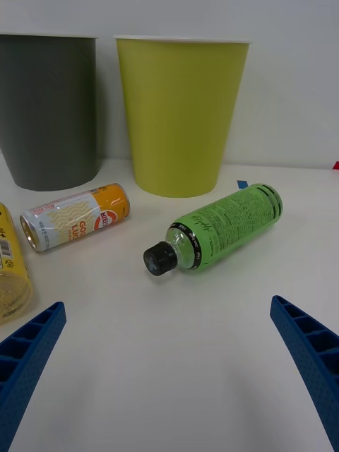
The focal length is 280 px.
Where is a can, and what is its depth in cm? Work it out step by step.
Location: (75, 217)
Endpoints: (25, 235), (127, 197)
Apparent span = √((127 − 25)² + (235 − 197)²) = 109 px
Physical span ≈ 13.7 cm
Distance = focal length × physical span / apparent span = 280 × 13.7 / 109 = 35.2 cm
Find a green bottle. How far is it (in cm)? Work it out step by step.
Location: (224, 227)
Endpoints: (200, 208), (225, 255)
Apparent span = √((225 − 200)² + (255 − 208)²) = 53 px
Physical span ≈ 6.0 cm
Distance = focal length × physical span / apparent span = 280 × 6.0 / 53 = 31.7 cm
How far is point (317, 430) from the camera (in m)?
0.195
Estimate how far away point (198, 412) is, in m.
0.201
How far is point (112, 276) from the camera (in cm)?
31.4
